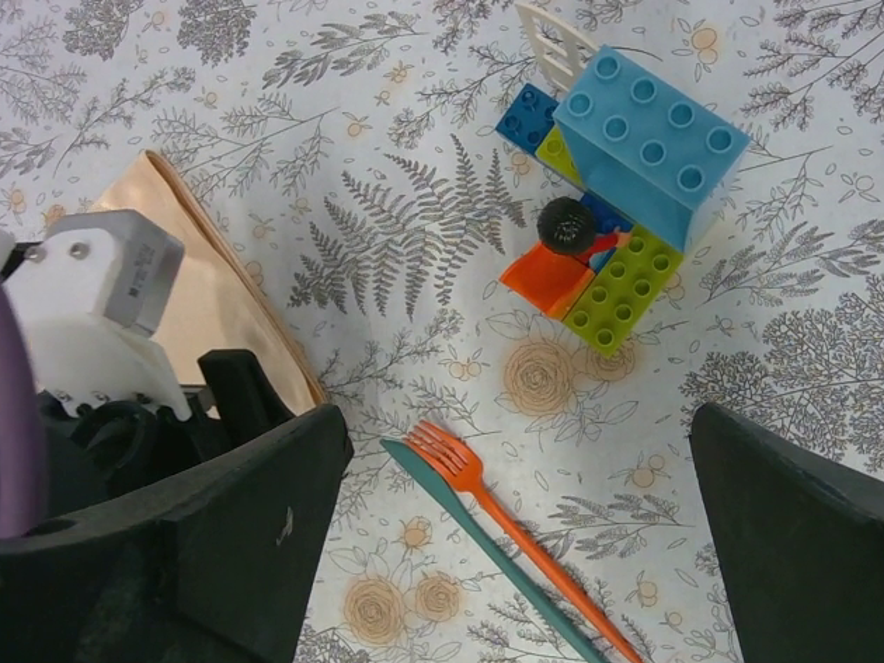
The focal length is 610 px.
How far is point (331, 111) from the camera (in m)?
0.37
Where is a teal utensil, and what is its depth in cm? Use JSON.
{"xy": [404, 456], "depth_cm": 35.5}
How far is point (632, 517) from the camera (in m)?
0.33
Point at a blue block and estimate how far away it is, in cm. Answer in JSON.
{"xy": [657, 147], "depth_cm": 21.1}
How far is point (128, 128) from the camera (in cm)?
40.7
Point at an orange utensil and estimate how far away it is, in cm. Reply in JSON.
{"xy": [442, 449], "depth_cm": 34.9}
